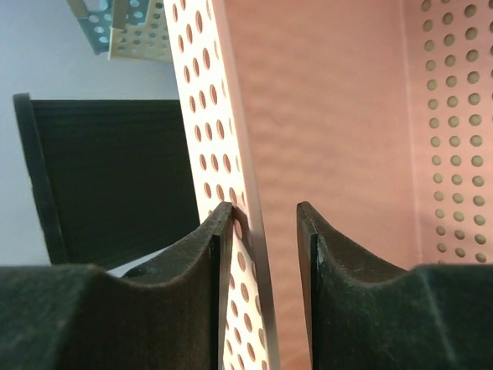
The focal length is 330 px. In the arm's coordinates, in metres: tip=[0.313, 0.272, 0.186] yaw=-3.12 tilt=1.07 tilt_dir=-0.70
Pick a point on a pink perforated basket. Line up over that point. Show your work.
Pink perforated basket: pixel (360, 92)
Where the gripper would land: (449, 157)
Offset right in the picture ≈ -0.042 m
Offset up in the picture ≈ 0.047 m
Picture right, in the arm's axes = (cos(yaw), sin(yaw)) = (cos(-3.12), sin(-3.12)) = (-1.000, -0.022)
Picture up, in the arm's axes = (-sin(yaw), cos(yaw)) = (0.022, -1.000)
Move = offset right × picture right + offset up × picture up = -0.042 × (-1.000, -0.022) + 0.047 × (0.022, -1.000) = (0.043, -0.046) m
Target = tip + move = (0.313, 0.272) + (0.043, -0.046) = (0.356, 0.226) m
Length of the move = √(0.043² + (-0.046)²) = 0.063 m
Already lined up (within 0.02 m)? 0.063 ≥ 0.02, so no
